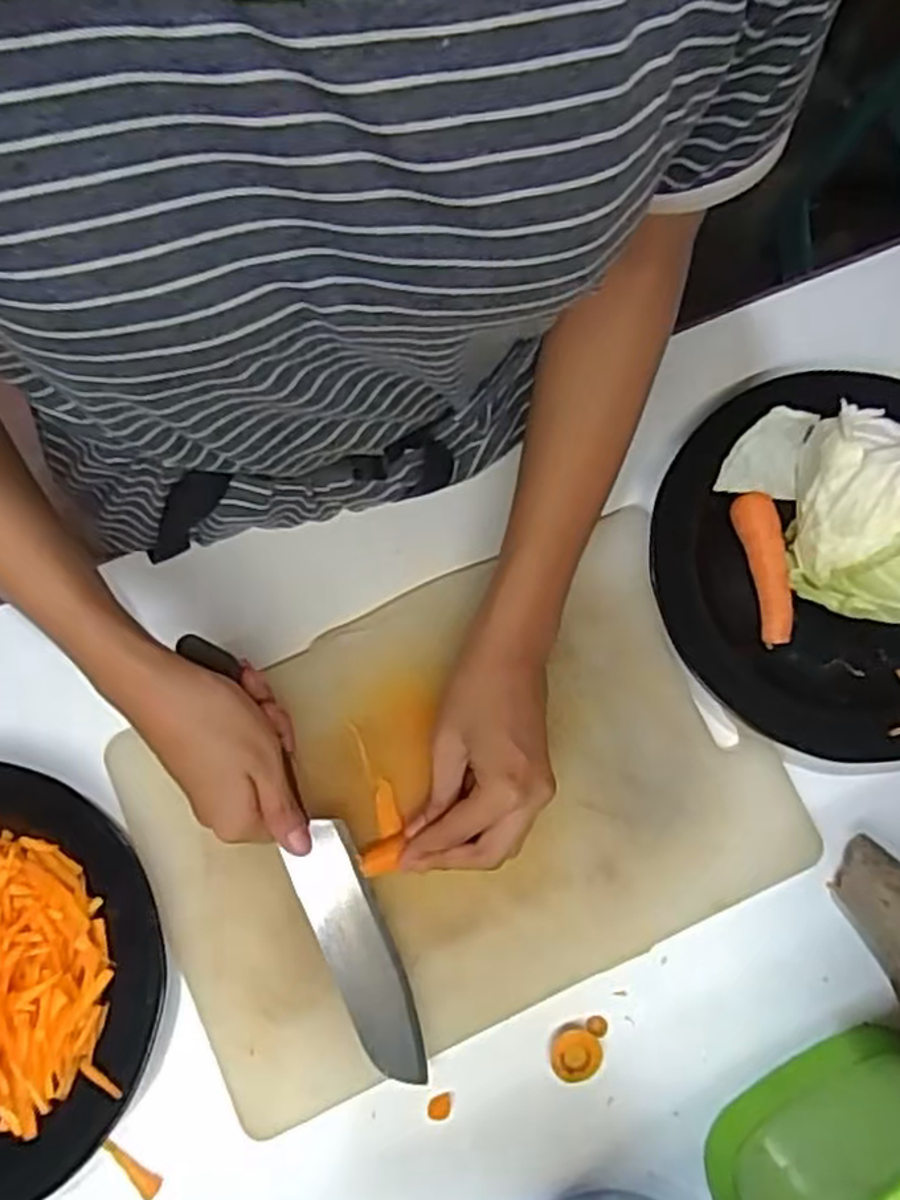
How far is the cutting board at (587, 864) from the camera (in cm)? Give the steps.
Edges: (208, 1042), (780, 758)
Physical size parallel to the image plane ≈ 35.7 cm
Size in the image = √((780 − 208)² + (1042 − 758)²) = 639 px
Focal length ≈ 860 px
Depth = focal length × physical size / size in the image = 860 × 35.7 / 639 = 48.0 cm
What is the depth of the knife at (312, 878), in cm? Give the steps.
Edges: (217, 646), (425, 1086)
Physical size parallel to the image plane ≈ 25.7 cm
Size in the image = √((425 − 217)² + (1086 − 646)²) = 487 px
Depth = focal length × physical size / size in the image = 860 × 25.7 / 487 = 45.4 cm
